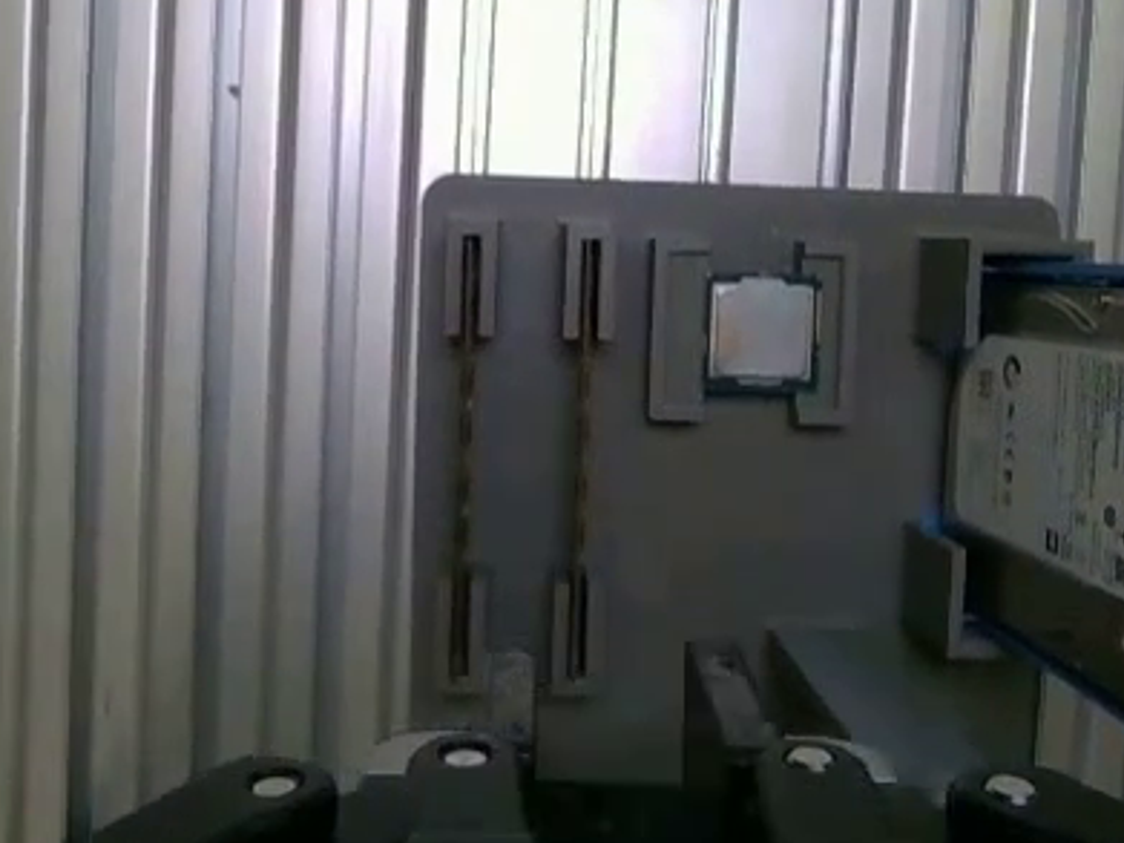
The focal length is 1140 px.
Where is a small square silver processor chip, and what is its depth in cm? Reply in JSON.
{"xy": [763, 320], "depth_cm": 35.2}
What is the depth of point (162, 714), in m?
0.37
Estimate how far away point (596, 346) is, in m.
0.36
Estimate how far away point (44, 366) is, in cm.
36.4
